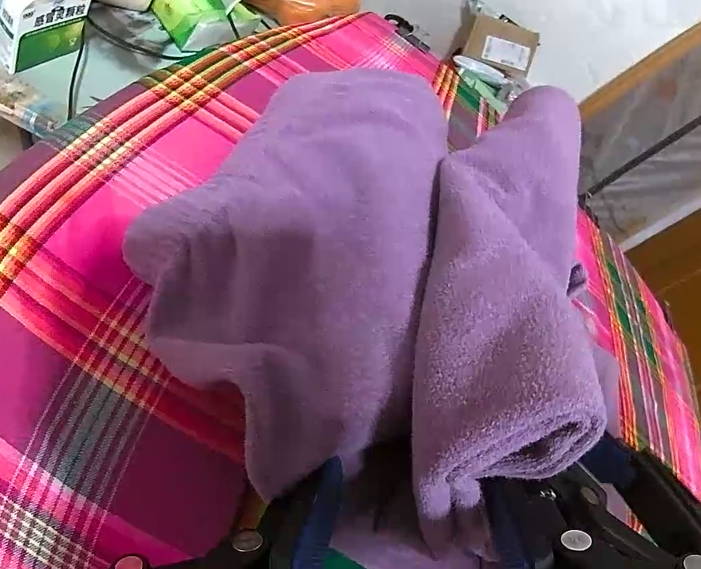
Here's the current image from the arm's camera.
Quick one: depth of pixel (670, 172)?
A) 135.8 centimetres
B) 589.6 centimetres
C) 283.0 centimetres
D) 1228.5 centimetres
A

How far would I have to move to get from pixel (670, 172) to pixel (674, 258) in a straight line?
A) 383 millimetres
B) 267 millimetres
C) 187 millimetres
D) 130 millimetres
A

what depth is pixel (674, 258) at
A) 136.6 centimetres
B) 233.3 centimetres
A

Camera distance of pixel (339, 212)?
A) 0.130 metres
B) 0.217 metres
A

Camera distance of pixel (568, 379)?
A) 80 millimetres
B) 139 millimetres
A

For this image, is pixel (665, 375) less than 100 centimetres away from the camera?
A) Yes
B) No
A

